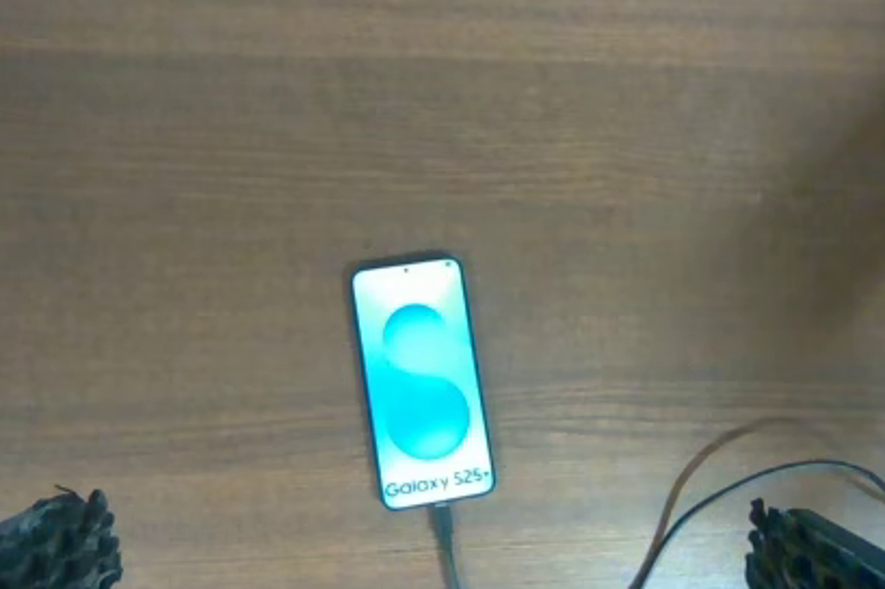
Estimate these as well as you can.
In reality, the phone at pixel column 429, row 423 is 7 cm wide.
